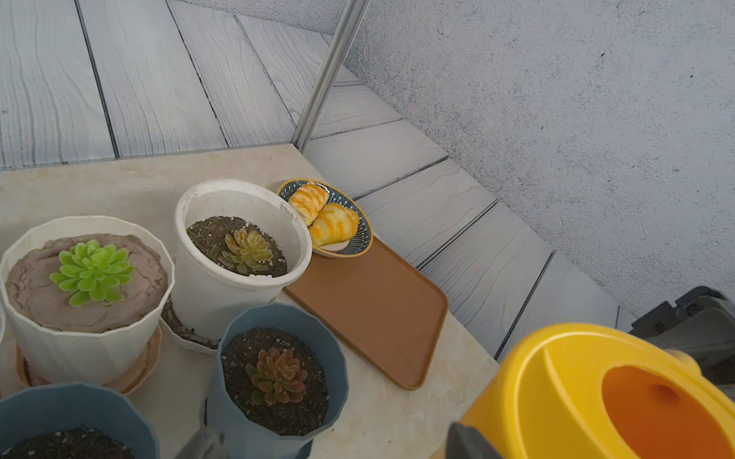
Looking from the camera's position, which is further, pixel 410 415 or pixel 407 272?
pixel 407 272

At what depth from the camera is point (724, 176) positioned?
57.8 centimetres

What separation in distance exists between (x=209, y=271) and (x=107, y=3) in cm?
38.8

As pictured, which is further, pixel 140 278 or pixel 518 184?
pixel 518 184

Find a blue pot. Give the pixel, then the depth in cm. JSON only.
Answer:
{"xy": [13, 417], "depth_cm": 23.8}

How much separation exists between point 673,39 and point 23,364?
86.7 centimetres

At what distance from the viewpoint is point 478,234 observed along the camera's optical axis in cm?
78.1

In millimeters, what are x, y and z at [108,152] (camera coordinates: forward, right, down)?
(575, -432, -120)

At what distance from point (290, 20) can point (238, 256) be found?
1.639 feet

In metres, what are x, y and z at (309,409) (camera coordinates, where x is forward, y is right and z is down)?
(0.380, -0.061, 0.173)

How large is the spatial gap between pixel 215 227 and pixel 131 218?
158mm

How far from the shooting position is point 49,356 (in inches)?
11.21

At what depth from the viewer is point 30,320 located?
26.0 centimetres

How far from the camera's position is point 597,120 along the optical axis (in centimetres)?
63.6

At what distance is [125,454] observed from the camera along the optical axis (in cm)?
28.1

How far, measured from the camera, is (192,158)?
27.01 inches

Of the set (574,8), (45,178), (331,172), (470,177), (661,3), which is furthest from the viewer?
(331,172)

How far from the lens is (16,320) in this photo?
0.261 m
